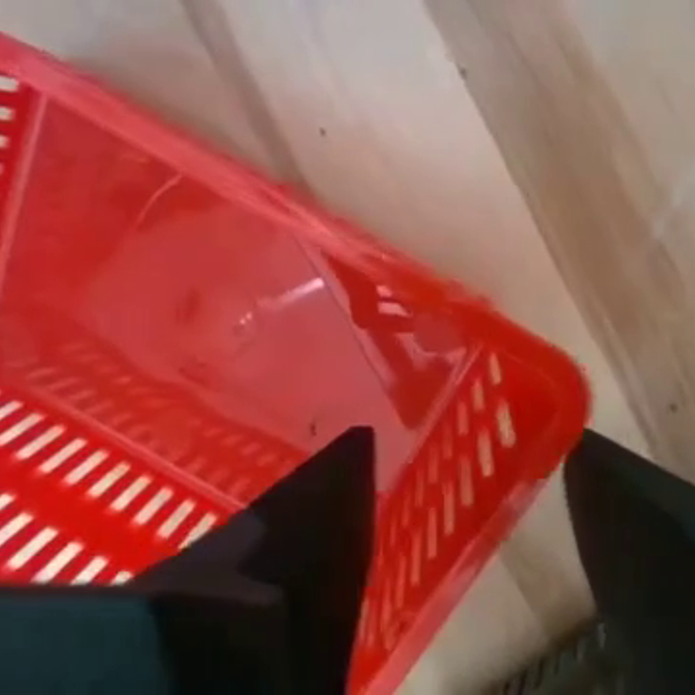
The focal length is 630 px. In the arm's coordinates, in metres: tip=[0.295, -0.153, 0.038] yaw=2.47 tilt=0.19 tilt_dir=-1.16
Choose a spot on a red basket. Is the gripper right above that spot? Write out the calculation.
Red basket: at (101, 327)
Where the gripper would land: (481, 437)
Offset right in the picture ≈ -0.103 m
Offset up in the picture ≈ 0.012 m
Picture right, in the arm's axes = (cos(yaw), sin(yaw)) = (cos(2.47), sin(2.47)) = (-0.783, 0.622)
Picture up, in the arm's axes = (-sin(yaw), cos(yaw)) = (-0.622, -0.783)
Move = offset right × picture right + offset up × picture up = -0.103 × (-0.783, 0.622) + 0.012 × (-0.622, -0.783) = (0.073, -0.073) m
Goal = tip + move = (0.295, -0.153) + (0.073, -0.073) = (0.368, -0.226) m
Length of the move = √(0.073² + (-0.073)²) = 0.103 m
Lined up (within 0.02 m)? 0.103 ≥ 0.02, so no
